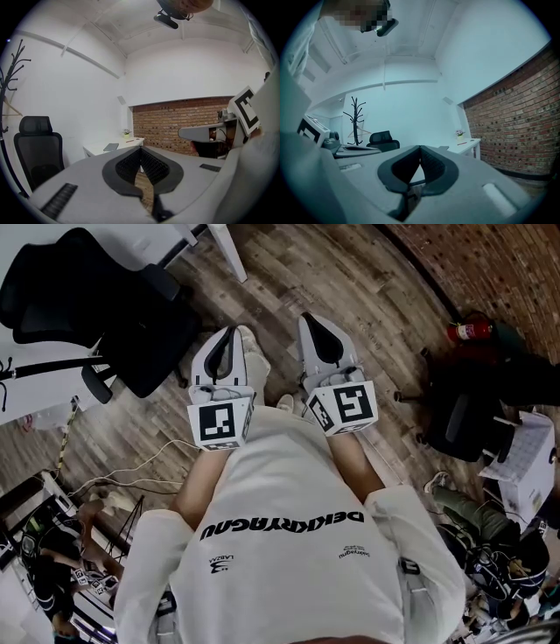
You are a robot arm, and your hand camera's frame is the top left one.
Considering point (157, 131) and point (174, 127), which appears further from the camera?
point (157, 131)

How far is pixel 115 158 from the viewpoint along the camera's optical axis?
6.3cm

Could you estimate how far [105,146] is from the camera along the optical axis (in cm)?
80.3

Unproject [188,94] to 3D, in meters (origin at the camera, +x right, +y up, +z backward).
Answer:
(0.904, 0.322, -1.068)

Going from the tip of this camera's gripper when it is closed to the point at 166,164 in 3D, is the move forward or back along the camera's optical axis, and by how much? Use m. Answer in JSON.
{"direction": "back", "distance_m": 0.057}

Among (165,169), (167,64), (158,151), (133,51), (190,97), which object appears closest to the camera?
(165,169)

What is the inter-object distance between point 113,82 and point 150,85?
0.89 metres

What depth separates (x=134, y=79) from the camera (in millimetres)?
1604

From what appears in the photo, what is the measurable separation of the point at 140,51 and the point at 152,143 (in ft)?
8.69

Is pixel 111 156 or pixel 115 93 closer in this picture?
pixel 111 156

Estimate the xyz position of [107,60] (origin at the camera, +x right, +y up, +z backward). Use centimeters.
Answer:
(-76.8, 118.4, -118.6)

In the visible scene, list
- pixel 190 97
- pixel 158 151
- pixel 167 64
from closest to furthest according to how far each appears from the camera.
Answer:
pixel 158 151
pixel 190 97
pixel 167 64

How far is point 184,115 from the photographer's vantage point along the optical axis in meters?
1.21

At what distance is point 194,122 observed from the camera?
1.11 meters

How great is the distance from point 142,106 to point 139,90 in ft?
1.34

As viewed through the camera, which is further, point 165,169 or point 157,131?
point 157,131

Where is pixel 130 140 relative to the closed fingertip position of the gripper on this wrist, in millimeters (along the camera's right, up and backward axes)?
(-180, -450, -972)

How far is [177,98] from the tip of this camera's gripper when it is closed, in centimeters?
128.9

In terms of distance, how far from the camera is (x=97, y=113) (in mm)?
1052

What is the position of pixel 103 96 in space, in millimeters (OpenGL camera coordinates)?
(-743, 315, -1203)

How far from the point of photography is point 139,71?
1.56 m

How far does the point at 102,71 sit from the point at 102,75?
8.9cm

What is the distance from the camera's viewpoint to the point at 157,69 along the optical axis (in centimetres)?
135.6

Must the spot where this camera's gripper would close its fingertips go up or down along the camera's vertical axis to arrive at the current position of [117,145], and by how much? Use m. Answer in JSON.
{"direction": "down", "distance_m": 0.424}

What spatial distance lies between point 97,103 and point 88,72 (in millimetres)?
595

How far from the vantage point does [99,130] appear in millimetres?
1046

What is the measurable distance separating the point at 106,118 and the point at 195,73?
6.711 ft
